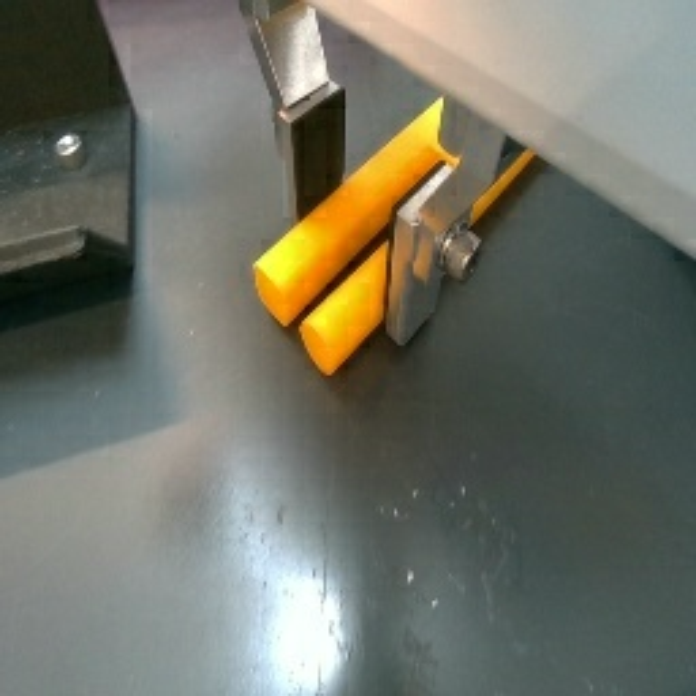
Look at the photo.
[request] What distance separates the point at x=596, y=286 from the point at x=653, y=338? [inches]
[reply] About 0.9 inches
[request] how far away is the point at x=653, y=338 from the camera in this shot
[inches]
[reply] About 5.6 inches
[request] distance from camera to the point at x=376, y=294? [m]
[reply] About 0.141 meters
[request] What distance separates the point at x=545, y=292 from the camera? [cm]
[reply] About 15.2 centimeters
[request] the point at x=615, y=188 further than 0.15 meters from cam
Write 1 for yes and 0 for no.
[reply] 0
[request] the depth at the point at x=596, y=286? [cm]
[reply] About 15.2 centimeters
